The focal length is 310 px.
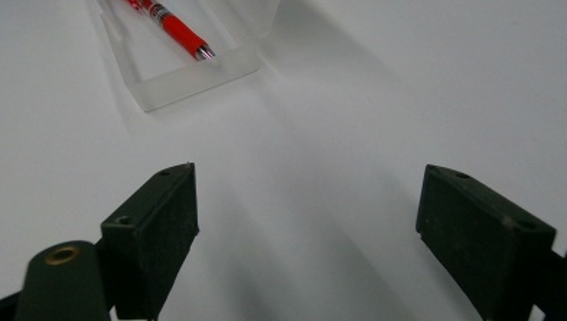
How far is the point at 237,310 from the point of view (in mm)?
113

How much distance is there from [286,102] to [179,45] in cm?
8.4

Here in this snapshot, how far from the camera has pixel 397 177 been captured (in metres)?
0.141

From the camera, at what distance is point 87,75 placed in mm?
183

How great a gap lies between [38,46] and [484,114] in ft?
0.887

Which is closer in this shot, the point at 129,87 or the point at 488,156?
the point at 488,156

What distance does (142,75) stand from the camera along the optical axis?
18.1 centimetres

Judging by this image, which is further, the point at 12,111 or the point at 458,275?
the point at 12,111

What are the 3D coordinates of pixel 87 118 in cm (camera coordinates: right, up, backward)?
(-10.5, 2.2, -16.5)

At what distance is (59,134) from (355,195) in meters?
0.152

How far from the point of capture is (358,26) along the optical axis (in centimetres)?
20.1

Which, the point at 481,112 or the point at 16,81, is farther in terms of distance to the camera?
the point at 16,81

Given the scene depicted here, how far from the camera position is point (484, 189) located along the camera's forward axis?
78mm

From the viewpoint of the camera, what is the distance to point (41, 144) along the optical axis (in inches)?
6.14

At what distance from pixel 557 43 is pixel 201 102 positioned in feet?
0.691

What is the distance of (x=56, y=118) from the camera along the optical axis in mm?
165

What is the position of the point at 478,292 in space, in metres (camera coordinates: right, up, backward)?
(0.045, -0.031, -0.073)

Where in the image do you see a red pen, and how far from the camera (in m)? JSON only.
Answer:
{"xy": [166, 20], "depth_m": 0.191}
